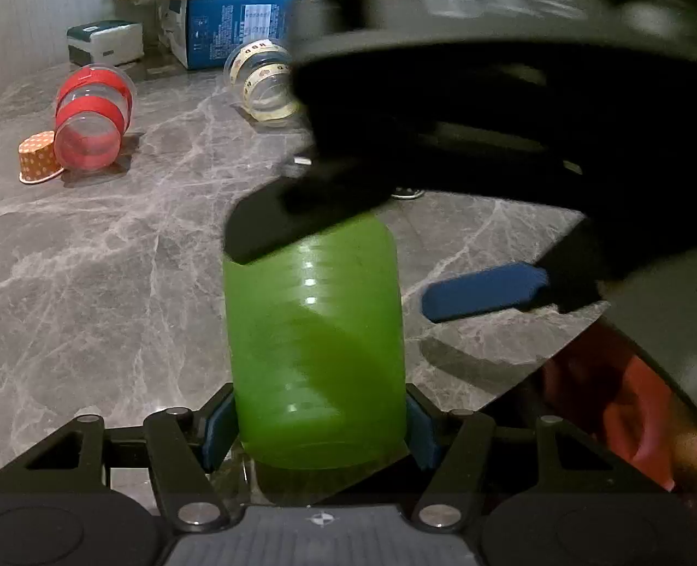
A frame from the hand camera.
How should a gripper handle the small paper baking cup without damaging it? It should close lightly on the cup, since thin paper crushes easily.
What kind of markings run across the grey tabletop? Pale, marble-like veins run across the tabletop.
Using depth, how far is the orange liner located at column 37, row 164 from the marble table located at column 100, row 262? 13.5 cm.
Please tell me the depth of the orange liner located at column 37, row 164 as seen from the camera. 24.1 cm.
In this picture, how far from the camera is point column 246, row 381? 12.3 cm.
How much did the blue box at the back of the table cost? I can't tell, because the photo doesn't show what was paid for it.
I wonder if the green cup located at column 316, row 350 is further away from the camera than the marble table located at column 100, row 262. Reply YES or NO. NO.
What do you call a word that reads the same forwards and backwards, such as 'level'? A word like that is called a palindrome.
